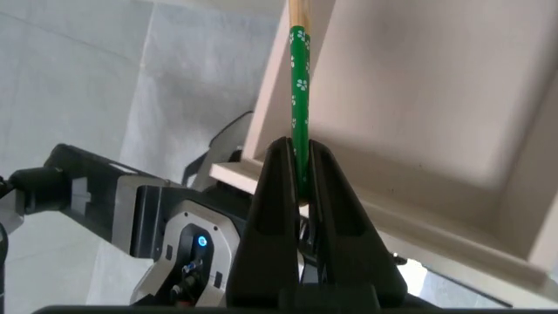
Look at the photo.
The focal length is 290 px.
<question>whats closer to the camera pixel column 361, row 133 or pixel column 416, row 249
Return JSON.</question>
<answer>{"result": "pixel column 416, row 249"}</answer>
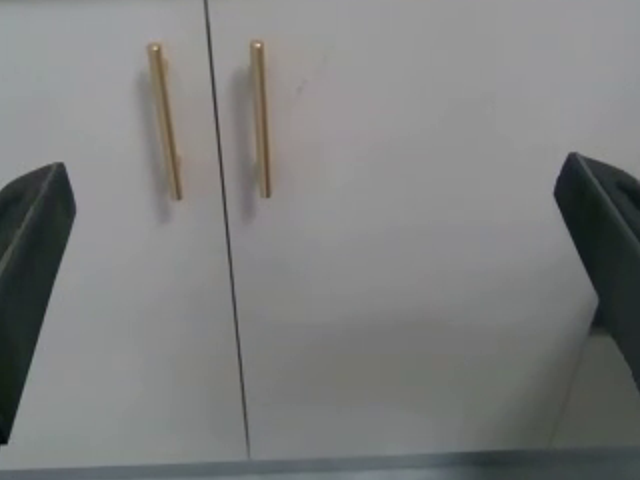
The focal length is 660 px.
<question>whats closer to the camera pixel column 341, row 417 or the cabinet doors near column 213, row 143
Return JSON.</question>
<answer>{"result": "cabinet doors near column 213, row 143"}</answer>
